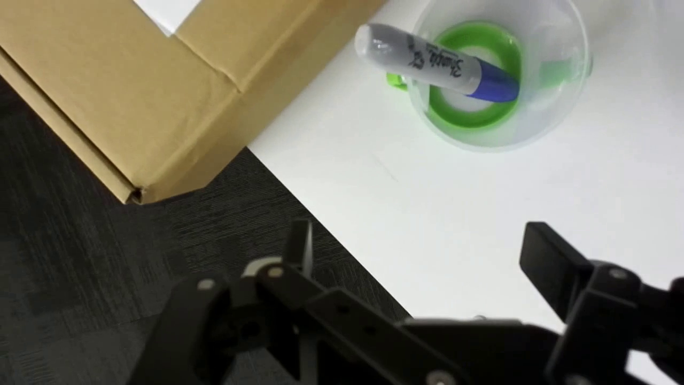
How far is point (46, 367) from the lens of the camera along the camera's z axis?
1.158m

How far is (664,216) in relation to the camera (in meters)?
0.266

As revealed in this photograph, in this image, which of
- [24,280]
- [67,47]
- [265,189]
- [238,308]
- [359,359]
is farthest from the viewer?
[24,280]

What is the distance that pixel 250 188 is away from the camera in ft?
3.183

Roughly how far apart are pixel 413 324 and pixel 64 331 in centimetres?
137.6

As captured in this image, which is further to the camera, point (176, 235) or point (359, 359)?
point (176, 235)

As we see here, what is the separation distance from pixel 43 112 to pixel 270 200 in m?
0.753

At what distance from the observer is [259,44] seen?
0.653 ft

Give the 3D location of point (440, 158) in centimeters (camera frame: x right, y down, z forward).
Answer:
(6.9, -2.5, 28.1)

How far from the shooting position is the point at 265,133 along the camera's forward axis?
0.294 meters

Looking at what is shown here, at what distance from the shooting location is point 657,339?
113 millimetres

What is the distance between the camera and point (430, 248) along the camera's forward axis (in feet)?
0.959

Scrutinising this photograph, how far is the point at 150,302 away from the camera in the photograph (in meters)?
1.067

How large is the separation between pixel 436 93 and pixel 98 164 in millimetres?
212

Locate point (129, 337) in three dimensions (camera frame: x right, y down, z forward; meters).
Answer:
(-0.602, 0.404, 1.097)

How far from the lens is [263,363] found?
1.027 m

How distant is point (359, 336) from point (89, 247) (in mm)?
1225

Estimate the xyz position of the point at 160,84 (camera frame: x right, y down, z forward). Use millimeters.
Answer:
(-97, -57, 207)

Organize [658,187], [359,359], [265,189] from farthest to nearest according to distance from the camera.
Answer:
1. [265,189]
2. [658,187]
3. [359,359]

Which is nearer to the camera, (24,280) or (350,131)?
(350,131)

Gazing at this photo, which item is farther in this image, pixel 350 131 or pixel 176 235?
pixel 176 235

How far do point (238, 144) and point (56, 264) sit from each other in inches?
45.06

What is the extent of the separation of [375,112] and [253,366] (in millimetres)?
946
